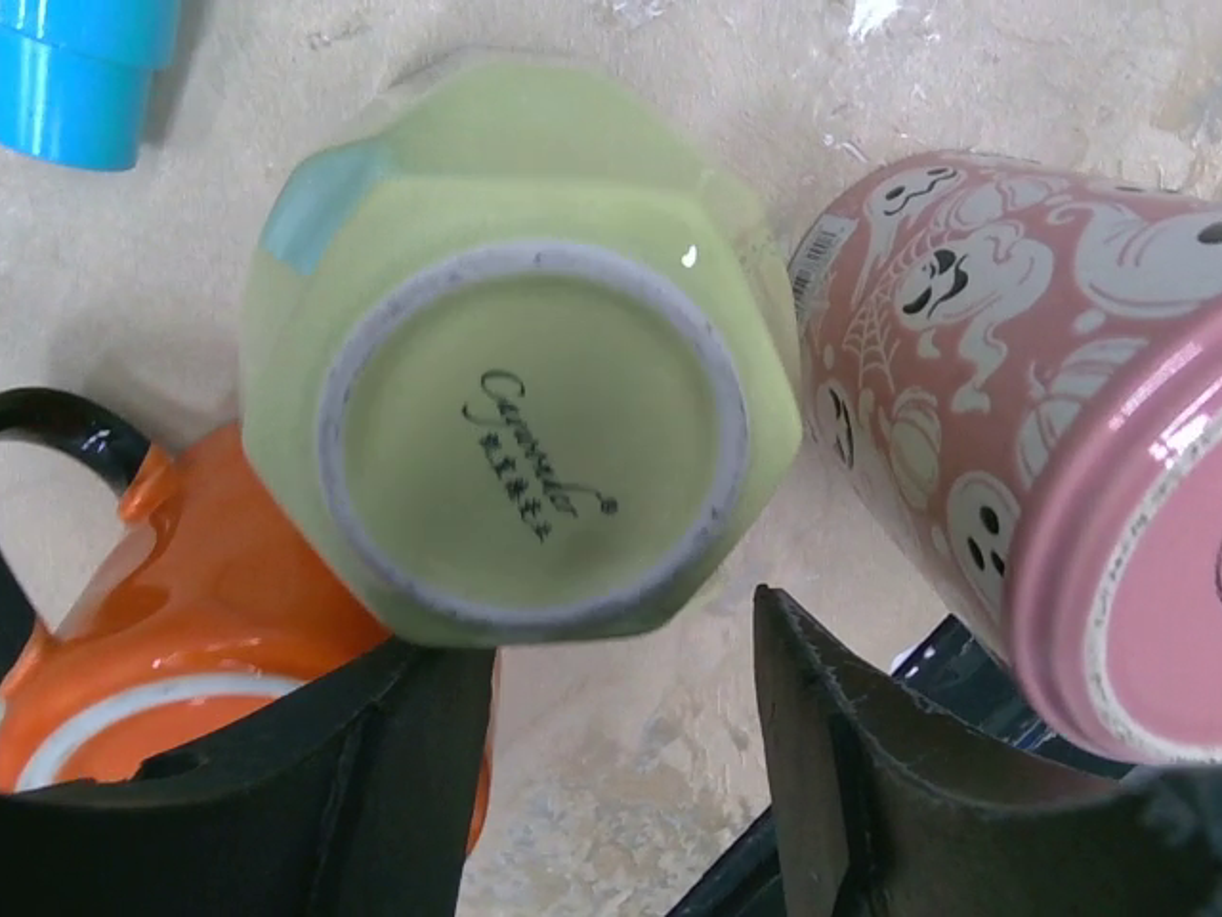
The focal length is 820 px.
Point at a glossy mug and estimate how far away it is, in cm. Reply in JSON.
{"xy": [1135, 381], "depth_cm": 10.2}
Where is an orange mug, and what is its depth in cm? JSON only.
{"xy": [212, 619], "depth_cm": 12.4}
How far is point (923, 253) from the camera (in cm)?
15.4
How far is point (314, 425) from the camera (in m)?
0.09
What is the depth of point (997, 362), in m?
0.12
